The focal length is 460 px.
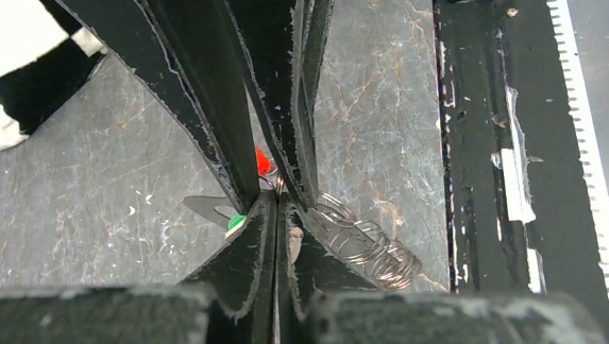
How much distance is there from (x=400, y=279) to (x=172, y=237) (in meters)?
0.248

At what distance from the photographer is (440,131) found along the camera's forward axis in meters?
0.467

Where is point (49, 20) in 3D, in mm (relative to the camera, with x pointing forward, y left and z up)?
(545, 318, 188)

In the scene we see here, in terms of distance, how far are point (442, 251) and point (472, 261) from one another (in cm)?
2.6

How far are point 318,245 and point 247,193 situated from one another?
0.115 feet

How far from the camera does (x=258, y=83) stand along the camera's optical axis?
0.100 meters

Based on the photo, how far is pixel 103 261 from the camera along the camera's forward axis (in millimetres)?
521

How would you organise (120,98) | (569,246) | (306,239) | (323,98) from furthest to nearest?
1. (120,98)
2. (323,98)
3. (569,246)
4. (306,239)

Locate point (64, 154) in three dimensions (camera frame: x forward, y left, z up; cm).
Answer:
(60.0, 32.3, 2.3)

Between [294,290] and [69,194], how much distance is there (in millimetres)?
576

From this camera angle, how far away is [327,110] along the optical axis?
1.680ft

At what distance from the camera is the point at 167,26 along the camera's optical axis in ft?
0.288

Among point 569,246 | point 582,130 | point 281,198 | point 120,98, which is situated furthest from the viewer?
point 120,98

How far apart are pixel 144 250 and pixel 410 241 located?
0.289 meters

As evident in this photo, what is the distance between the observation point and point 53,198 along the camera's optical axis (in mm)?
578

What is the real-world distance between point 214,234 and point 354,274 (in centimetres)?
42.5

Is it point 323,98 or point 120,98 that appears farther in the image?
point 120,98

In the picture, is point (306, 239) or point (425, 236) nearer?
point (306, 239)

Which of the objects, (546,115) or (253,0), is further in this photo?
(546,115)

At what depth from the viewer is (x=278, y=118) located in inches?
4.26

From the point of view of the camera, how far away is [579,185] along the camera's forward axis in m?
0.410

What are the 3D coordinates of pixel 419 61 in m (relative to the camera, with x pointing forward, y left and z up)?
(0.502, -0.125, 0.122)

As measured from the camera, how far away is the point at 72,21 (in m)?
0.560
